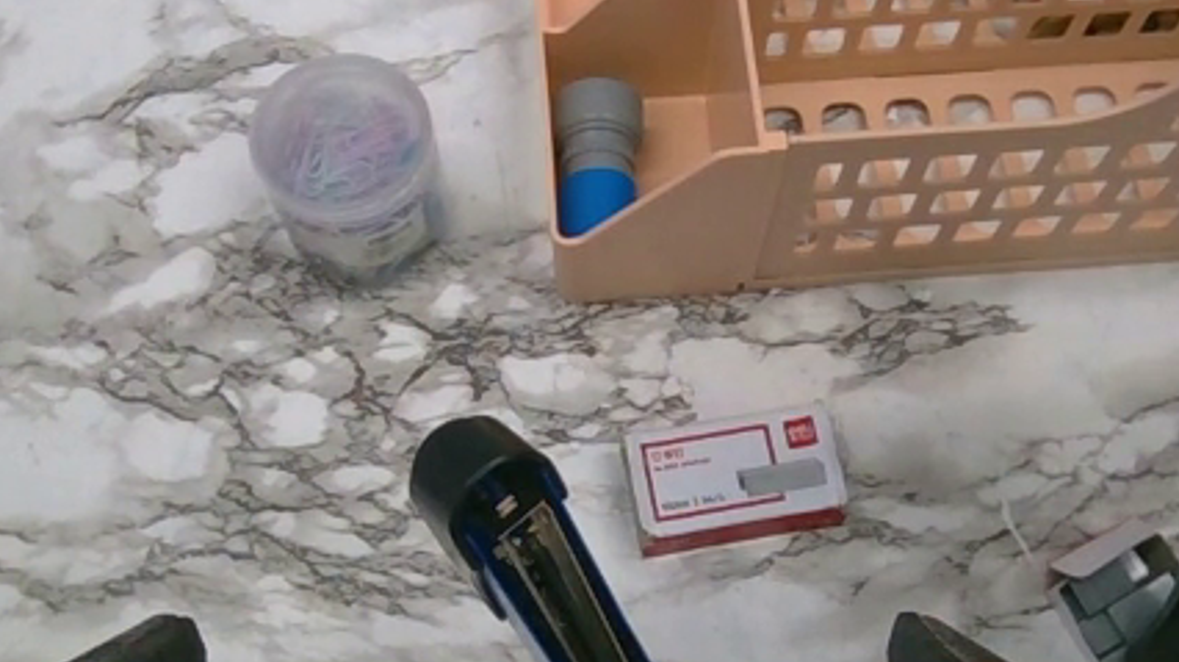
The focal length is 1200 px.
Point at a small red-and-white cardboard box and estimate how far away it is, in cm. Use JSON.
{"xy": [732, 477], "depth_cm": 38.8}
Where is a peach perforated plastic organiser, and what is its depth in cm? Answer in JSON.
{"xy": [975, 81], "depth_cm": 44.4}
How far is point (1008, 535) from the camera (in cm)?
39.9
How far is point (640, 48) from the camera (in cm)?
41.6
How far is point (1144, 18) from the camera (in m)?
0.423
